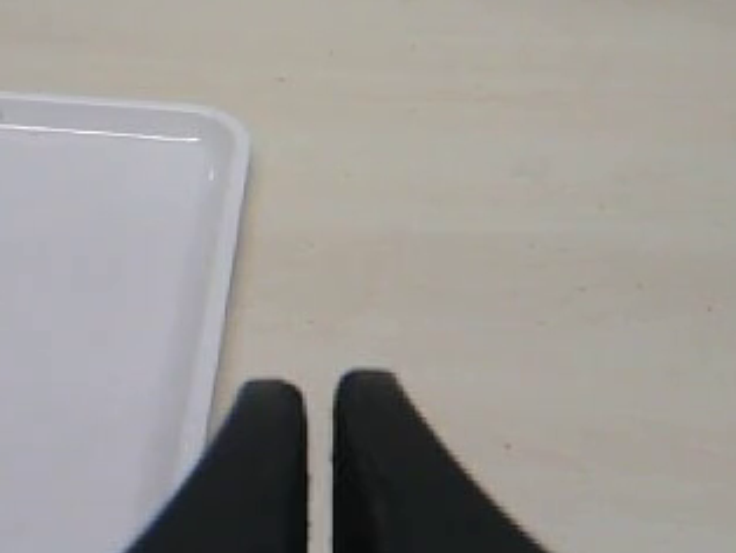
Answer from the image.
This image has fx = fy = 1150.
Please identify which of the surface at (420, 277) and the surface at (542, 22) is nearest the camera. the surface at (420, 277)
How far from the camera would you say the surface at (404, 247) is? 446 mm
Compute the norm of the vector from the surface at (259, 69) to the surface at (516, 486). 266 mm
